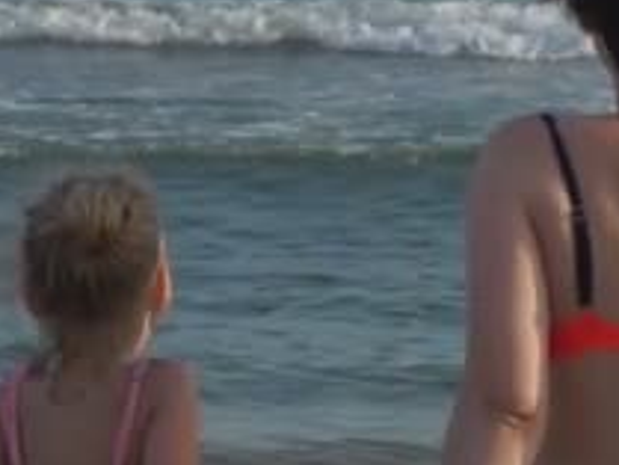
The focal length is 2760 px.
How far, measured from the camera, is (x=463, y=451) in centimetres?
351

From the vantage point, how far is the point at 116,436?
3.95m

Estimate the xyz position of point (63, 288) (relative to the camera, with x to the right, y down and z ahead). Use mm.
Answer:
(-348, 80, 3917)

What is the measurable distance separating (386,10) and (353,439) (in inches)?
333

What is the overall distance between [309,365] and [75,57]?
6832 millimetres

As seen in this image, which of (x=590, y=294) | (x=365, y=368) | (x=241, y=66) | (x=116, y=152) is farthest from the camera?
(x=241, y=66)

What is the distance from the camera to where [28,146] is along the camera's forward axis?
9943 millimetres

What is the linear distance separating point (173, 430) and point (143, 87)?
26.4 feet

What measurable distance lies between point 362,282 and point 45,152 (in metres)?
2.66

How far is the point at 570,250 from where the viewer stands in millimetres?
3504

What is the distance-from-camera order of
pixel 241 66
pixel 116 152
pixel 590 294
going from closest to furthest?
pixel 590 294 → pixel 116 152 → pixel 241 66

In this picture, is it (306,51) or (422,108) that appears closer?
(422,108)

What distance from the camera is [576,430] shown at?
363 cm

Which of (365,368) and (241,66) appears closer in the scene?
(365,368)

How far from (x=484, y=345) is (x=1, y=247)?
3.19 ft

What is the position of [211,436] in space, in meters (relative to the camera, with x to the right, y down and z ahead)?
(-0.21, 0.44, 5.91)

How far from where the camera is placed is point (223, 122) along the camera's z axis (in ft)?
34.5

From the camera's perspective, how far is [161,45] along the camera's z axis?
44.4 feet

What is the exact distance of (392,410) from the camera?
615 cm

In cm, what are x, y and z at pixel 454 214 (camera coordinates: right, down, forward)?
(45, -5, 853)

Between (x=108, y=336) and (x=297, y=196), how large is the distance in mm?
4822

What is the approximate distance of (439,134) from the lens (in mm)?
10017

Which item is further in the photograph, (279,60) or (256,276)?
(279,60)
